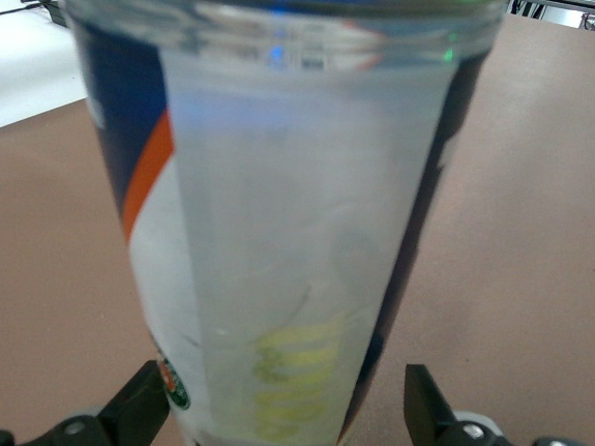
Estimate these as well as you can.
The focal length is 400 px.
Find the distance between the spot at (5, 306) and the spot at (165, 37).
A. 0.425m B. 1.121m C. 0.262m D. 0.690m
C
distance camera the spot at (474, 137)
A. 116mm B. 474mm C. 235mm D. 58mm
B
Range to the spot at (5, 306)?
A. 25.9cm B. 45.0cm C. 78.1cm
A
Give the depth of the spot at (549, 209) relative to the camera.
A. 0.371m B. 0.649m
A
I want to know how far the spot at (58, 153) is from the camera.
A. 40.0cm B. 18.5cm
A
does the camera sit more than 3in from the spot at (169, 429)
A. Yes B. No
A
